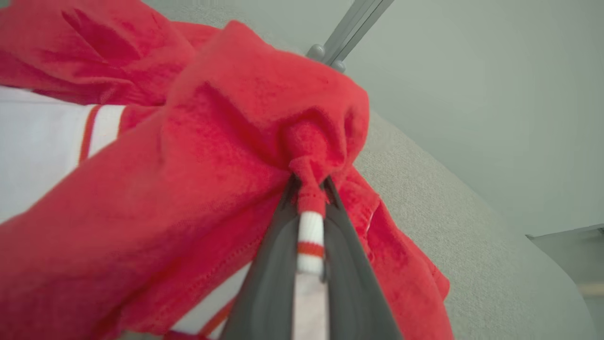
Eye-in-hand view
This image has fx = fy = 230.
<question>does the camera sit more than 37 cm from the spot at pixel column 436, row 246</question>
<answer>no</answer>
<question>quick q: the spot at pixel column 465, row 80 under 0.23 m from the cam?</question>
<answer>no</answer>
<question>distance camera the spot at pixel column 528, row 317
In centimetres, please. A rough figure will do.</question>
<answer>25 cm</answer>
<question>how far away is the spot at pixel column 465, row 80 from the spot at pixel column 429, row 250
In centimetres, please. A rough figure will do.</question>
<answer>47 cm</answer>
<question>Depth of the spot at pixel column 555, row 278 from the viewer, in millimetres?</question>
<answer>360 mm</answer>
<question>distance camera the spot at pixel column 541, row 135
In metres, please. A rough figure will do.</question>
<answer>0.54 m</answer>
